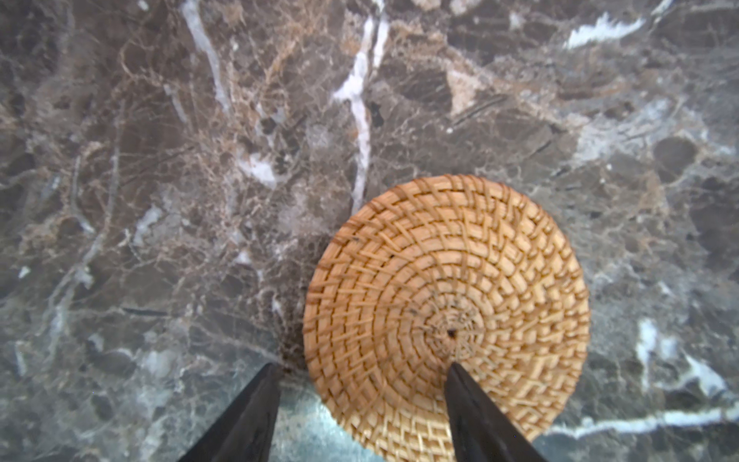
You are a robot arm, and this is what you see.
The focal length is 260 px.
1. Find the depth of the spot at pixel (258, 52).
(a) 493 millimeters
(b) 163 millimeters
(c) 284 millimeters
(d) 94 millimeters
(d) 94 millimeters
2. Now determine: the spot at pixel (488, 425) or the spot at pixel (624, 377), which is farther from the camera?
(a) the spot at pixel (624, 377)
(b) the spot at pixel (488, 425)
(a) the spot at pixel (624, 377)
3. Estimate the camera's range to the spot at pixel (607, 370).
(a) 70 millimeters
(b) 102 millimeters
(b) 102 millimeters
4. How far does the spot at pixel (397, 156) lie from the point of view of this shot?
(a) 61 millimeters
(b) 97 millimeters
(b) 97 millimeters
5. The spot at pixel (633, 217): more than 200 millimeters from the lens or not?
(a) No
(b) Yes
(a) No
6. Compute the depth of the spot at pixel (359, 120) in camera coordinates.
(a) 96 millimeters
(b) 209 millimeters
(a) 96 millimeters
